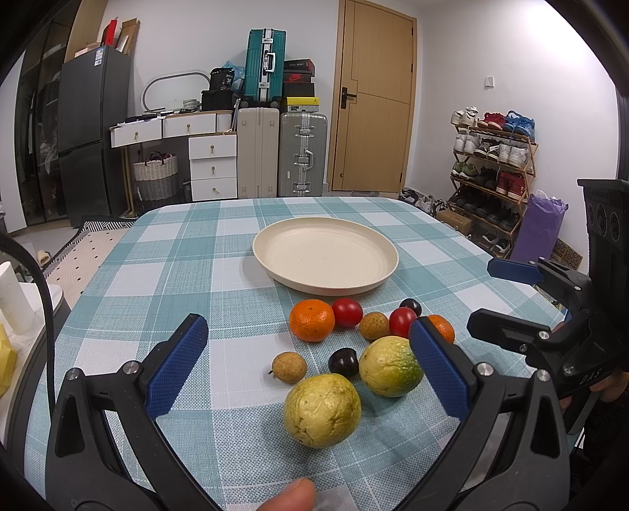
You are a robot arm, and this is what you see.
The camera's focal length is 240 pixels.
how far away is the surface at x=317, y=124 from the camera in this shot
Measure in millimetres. 1699 millimetres
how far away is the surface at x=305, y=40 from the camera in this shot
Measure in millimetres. 1744 millimetres
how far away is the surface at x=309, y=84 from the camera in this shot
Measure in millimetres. 1710 millimetres
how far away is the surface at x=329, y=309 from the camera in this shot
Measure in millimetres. 236 millimetres
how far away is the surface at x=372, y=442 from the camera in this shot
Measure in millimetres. 138 millimetres
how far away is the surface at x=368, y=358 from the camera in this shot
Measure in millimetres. 161 millimetres
